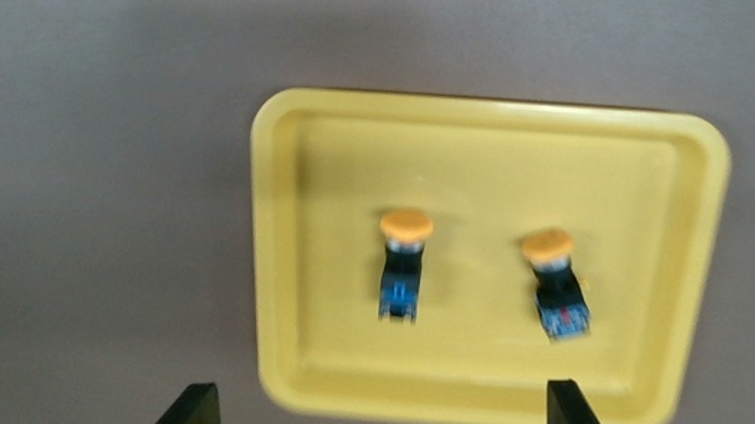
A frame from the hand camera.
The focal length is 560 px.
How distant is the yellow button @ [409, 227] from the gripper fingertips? Approximately 9.6 inches.
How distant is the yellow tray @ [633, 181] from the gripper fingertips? Approximately 12.1 inches.
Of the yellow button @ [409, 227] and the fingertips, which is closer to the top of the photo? The yellow button @ [409, 227].
